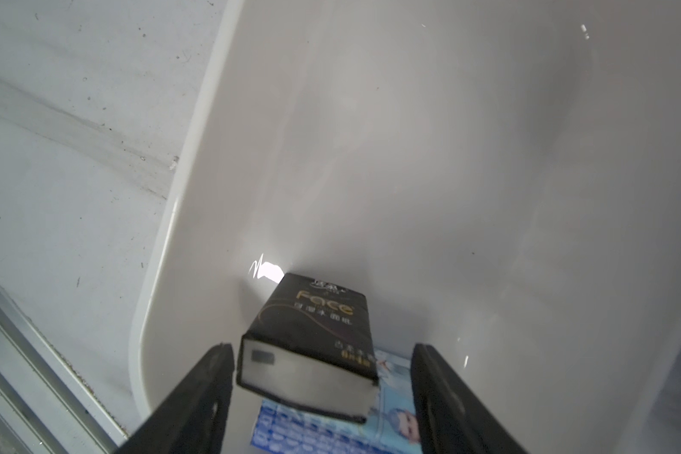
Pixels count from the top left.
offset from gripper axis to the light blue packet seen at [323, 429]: Left by 0.000 m; down by 0.035 m
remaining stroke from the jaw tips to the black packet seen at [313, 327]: 0.014 m
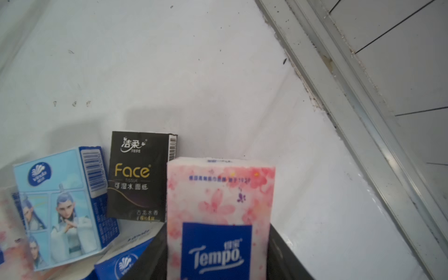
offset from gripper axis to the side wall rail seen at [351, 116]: Right by 0.120 m; up by 0.042 m
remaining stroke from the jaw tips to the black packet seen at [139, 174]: 0.030 m
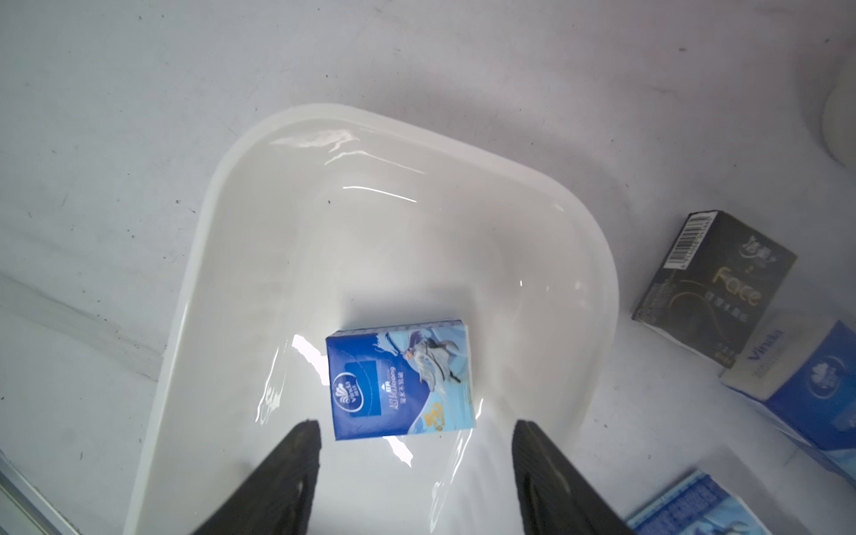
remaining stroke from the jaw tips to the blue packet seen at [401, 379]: 0.043 m
